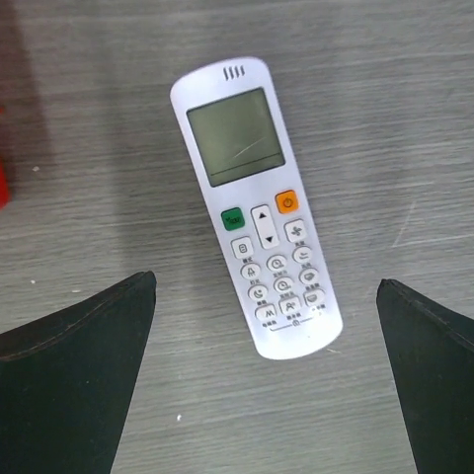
[request] how long the remote at pixel column 225, row 104 in real life
A: 14.6 centimetres B: 7.3 centimetres
[reply] A
[request] Planning a pinch grasp on the remote at pixel column 225, row 104: how wide is it?
A: 18.8 centimetres B: 38.3 centimetres C: 4.5 centimetres D: 9.2 centimetres
[reply] C
